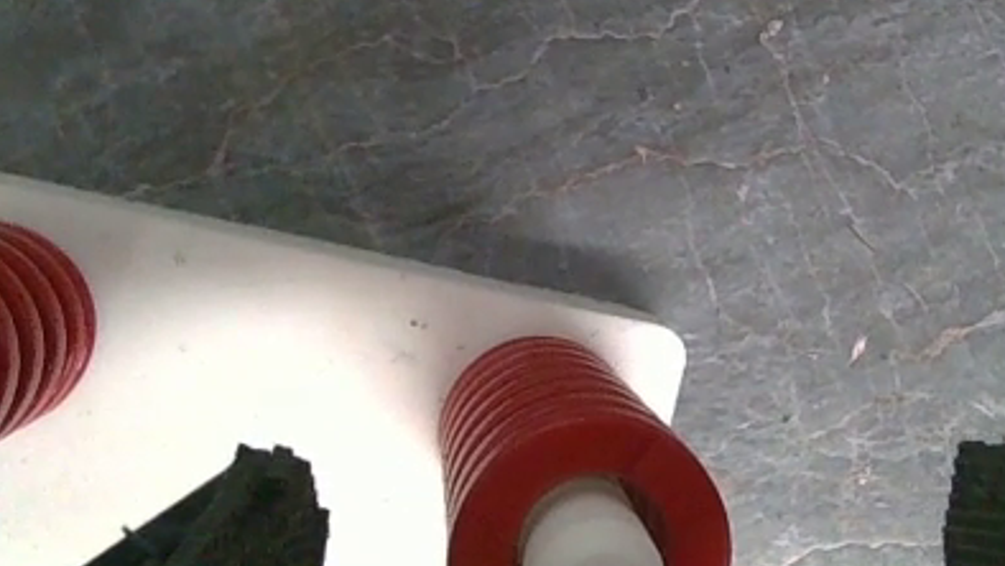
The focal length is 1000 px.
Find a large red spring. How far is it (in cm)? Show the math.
Pixel: (587, 518)
Edges: (450, 523), (725, 512)
Size in pixels = √((725 - 450)² + (523 - 512)²) = 275 px
Real size ≈ 2.8 cm
Depth = focal length × real size / size in pixels = 1000 × 2.8 / 275 = 10.2 cm
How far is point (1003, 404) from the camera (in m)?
0.18
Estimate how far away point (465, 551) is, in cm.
9.8
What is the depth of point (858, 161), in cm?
17.7
